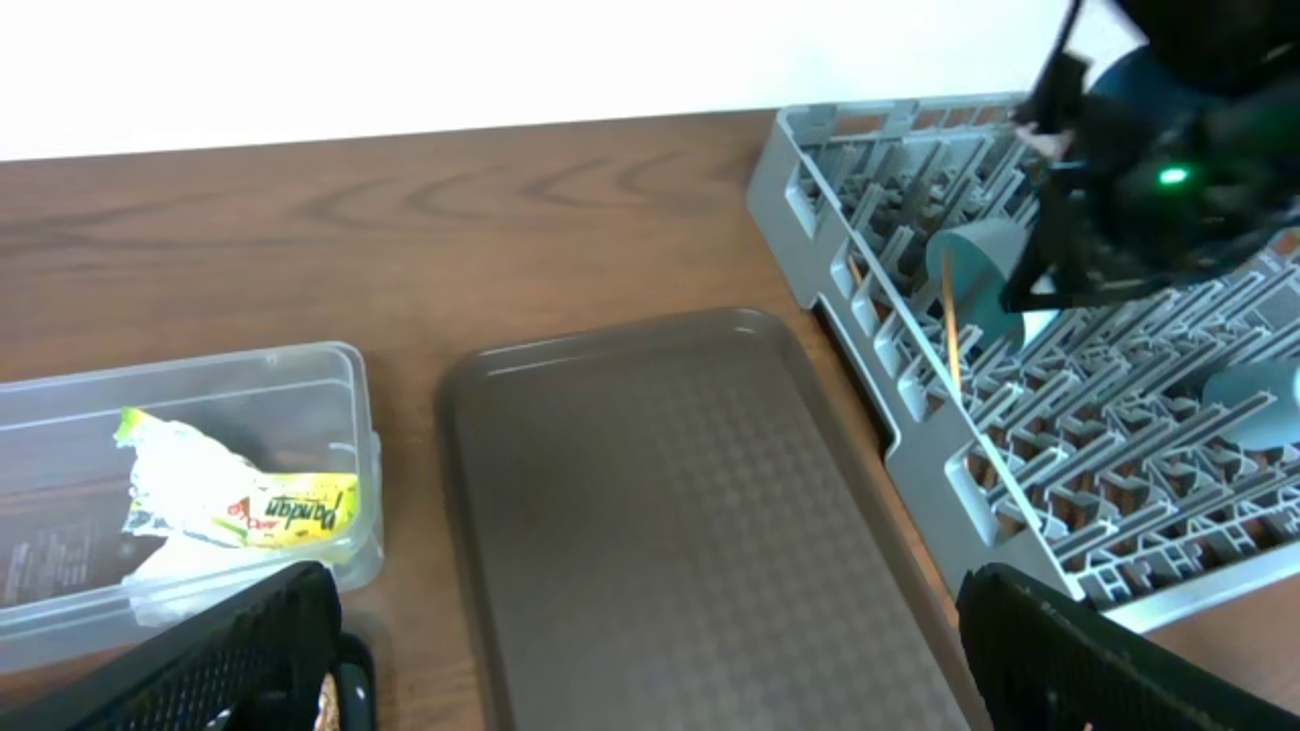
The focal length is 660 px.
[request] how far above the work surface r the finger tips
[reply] The drop is 34.7 cm.
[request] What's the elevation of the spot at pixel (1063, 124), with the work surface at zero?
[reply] Its height is 25.9 cm.
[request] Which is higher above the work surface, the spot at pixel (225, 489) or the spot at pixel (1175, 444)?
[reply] It's the spot at pixel (225, 489).
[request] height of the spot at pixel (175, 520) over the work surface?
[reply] Its height is 4.3 cm.
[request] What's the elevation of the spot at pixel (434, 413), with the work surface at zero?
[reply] Its height is 0.0 cm.
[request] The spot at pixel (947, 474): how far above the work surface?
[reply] It's 5.4 cm up.
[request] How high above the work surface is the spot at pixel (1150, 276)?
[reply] Its height is 23.9 cm.
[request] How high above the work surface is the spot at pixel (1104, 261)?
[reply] It's 24.0 cm up.
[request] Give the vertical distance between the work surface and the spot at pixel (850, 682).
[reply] Its height is 0.0 cm.
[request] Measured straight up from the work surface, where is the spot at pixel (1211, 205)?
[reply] Its height is 28.4 cm.
